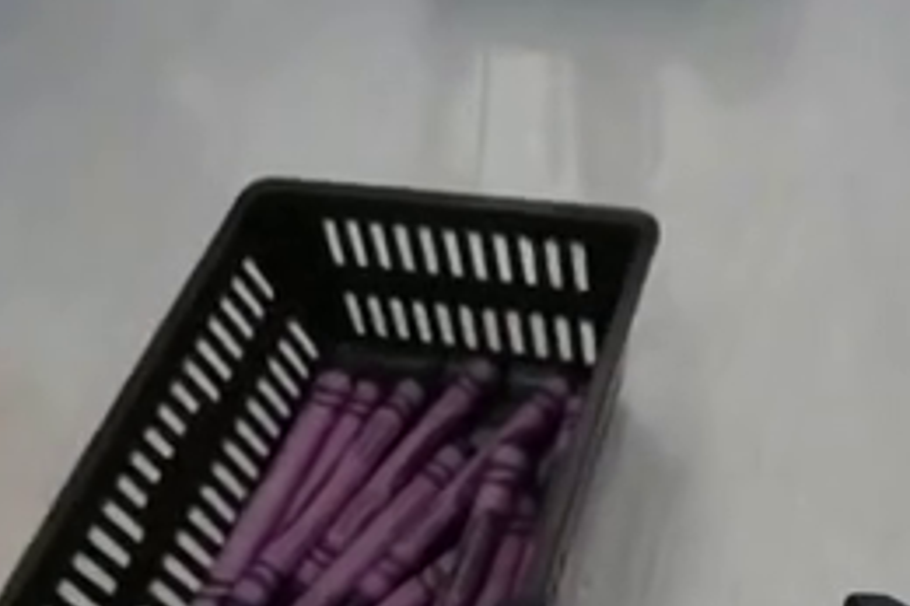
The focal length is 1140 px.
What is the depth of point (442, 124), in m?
0.399
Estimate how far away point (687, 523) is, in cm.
28.9
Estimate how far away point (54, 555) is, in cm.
24.6
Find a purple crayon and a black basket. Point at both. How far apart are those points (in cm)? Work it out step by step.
Purple crayon: pixel (460, 397), depth ≈ 31.2 cm
Black basket: pixel (358, 274), depth ≈ 31.6 cm
Difference in the image plane ≈ 4.5 cm
Depth difference = 31.6 - 31.2 = 0.4 cm
Total distance = sqrt(difference in the image plane^2 + depth difference^2) = sqrt(4.5^2 + 0.4^2) = 4.5 cm
